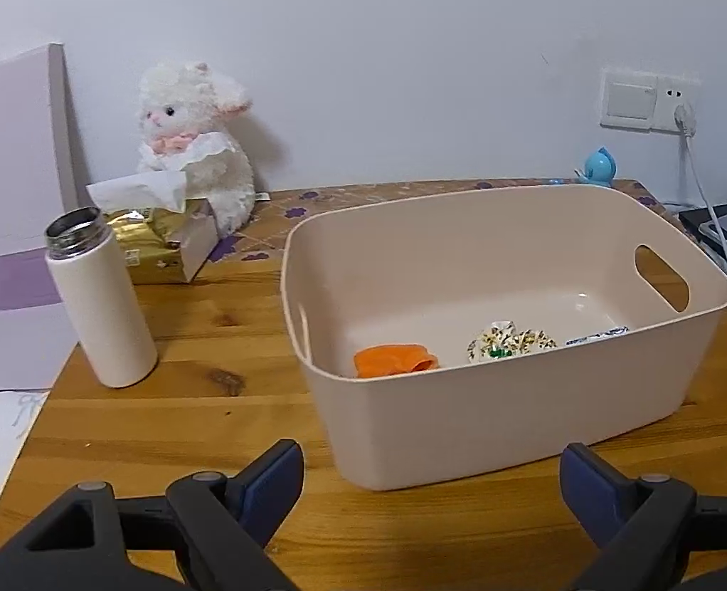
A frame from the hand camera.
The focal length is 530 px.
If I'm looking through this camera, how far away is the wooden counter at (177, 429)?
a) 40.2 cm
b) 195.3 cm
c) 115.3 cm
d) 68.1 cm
a)

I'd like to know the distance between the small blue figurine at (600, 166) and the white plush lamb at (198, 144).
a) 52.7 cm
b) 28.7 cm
a)

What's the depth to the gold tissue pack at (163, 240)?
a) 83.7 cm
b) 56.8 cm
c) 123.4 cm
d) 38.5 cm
b)

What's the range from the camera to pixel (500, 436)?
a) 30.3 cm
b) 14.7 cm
a)

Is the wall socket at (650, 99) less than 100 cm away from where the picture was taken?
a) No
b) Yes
b)

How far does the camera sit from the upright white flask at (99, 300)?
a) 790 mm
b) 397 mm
b)

